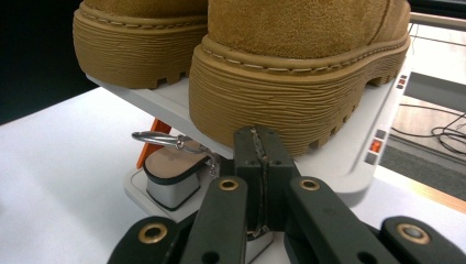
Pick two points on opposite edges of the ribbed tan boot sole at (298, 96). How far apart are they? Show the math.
Actual span ≈ 4.0 cm
Opposite edges: (298, 59), (299, 154)
Span in the image = sqrt((299 - 298)^2 + (154 - 59)^2) = 95 px
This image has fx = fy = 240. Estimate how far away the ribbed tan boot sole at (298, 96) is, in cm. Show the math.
Depth = focal length * actual span / span in the image = 240 * 4.0 / 95 = 10.1 cm
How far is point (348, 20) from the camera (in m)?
0.107
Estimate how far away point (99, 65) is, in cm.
15.9
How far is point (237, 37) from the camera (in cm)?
9.6
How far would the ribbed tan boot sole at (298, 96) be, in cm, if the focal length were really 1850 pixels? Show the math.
Depth = focal length * actual span / span in the image = 1850 * 4.0 / 95 = 77.9 cm
